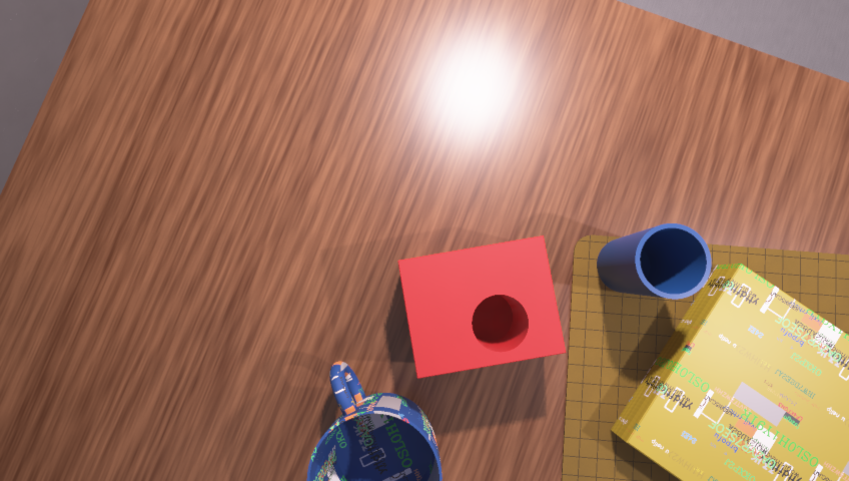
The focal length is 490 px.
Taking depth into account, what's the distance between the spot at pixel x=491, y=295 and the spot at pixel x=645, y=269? 13.7 centimetres
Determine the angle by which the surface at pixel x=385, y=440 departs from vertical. 90 deg
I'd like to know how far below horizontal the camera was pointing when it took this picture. 85 deg
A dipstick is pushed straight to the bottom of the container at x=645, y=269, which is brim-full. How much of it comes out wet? 7.2 centimetres
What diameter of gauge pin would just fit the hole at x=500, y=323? 3.6 centimetres
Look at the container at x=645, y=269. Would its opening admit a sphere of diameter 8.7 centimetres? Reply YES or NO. NO
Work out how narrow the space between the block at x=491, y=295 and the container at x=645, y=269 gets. 4.8 centimetres
